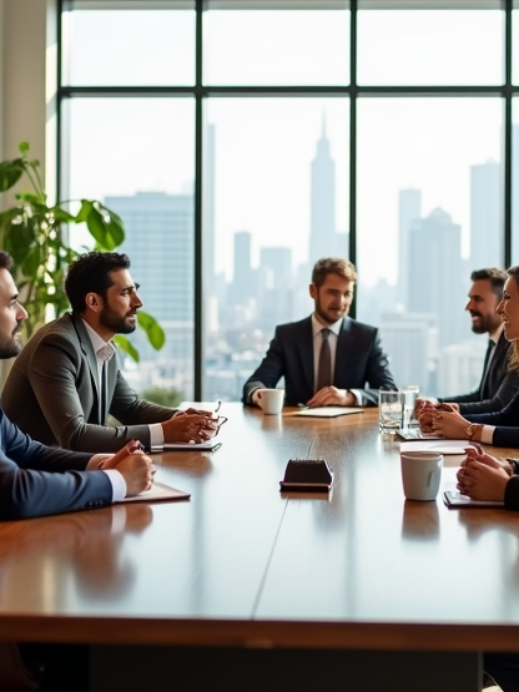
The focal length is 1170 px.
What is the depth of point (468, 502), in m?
2.510
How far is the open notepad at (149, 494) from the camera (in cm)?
254.6
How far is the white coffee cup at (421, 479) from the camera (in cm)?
253.5
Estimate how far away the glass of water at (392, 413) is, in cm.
378.1
